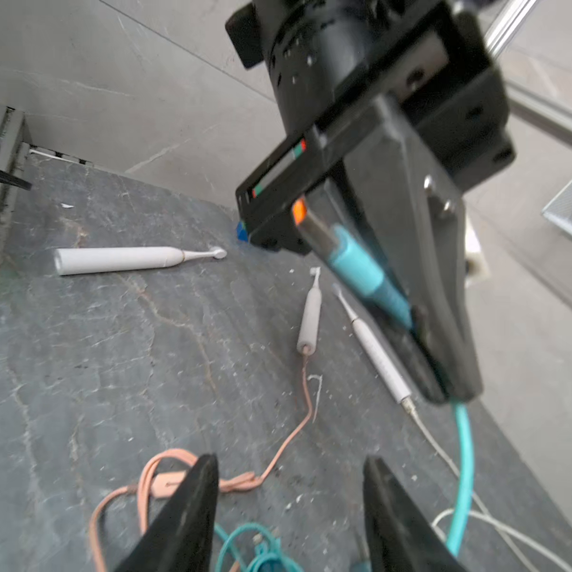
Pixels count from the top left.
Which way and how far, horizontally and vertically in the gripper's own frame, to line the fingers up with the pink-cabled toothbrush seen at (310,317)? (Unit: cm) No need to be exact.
Right 2 cm, then down 15 cm
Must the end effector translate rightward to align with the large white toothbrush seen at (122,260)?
No
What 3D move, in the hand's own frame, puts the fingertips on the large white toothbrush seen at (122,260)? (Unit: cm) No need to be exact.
Left 19 cm, then down 5 cm, then forward 26 cm
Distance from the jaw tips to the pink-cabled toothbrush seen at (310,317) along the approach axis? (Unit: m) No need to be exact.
0.33 m
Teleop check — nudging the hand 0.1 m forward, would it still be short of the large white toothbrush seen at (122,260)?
Yes
